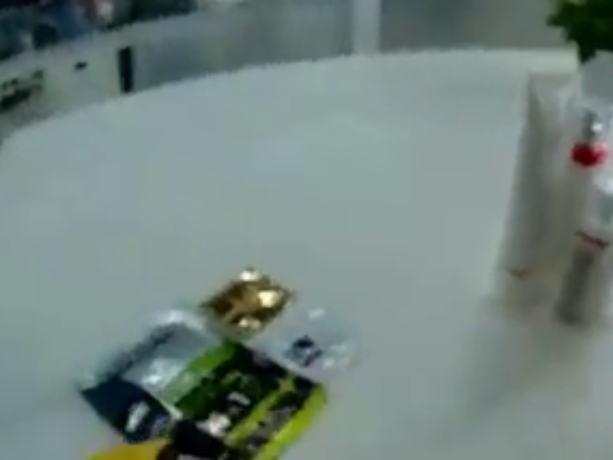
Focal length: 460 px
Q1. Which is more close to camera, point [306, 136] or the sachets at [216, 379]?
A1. The sachets at [216, 379] is closest.

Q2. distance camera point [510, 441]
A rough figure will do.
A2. I'd say 24 centimetres.

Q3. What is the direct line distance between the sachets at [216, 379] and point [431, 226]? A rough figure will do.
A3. approx 26 centimetres

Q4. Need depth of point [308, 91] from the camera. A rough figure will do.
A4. That's 91 centimetres.

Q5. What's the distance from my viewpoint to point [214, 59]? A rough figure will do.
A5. About 162 centimetres from the camera.

